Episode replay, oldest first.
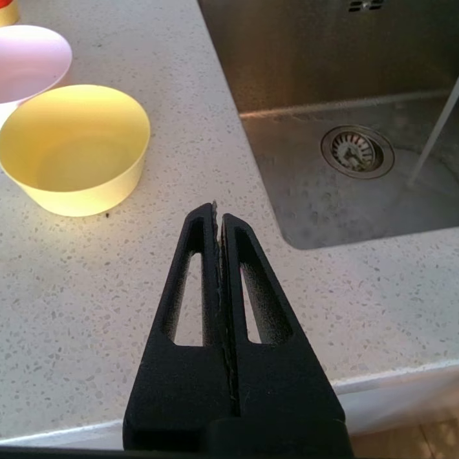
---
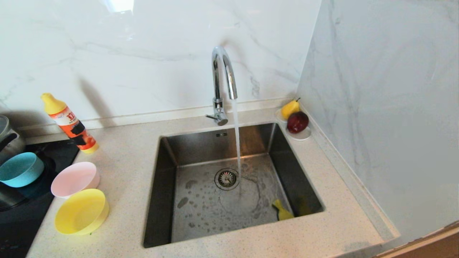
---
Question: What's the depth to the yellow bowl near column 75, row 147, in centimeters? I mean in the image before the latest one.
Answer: 36.7

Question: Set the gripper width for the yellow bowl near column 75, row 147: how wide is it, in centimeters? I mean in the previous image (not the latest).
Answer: 11.4

